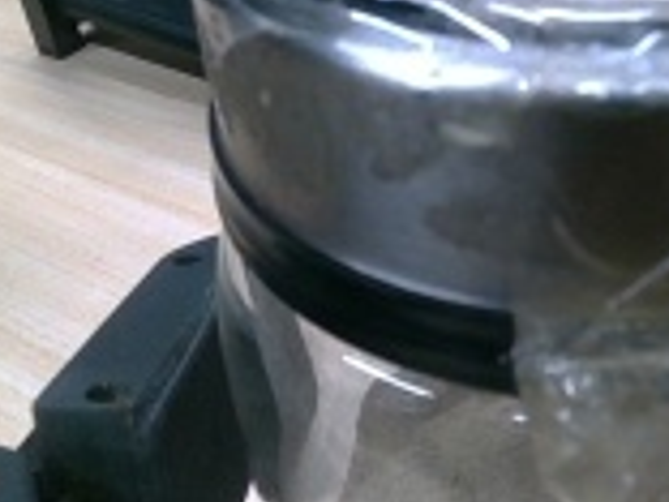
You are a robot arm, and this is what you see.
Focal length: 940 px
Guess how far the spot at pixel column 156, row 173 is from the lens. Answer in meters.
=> 0.257 m
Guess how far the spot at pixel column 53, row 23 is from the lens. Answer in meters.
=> 0.296 m
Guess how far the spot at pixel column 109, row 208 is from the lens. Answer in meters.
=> 0.249 m
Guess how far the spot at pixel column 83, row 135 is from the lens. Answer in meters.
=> 0.273 m
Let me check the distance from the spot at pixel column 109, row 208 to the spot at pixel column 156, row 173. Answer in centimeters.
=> 1.6 cm
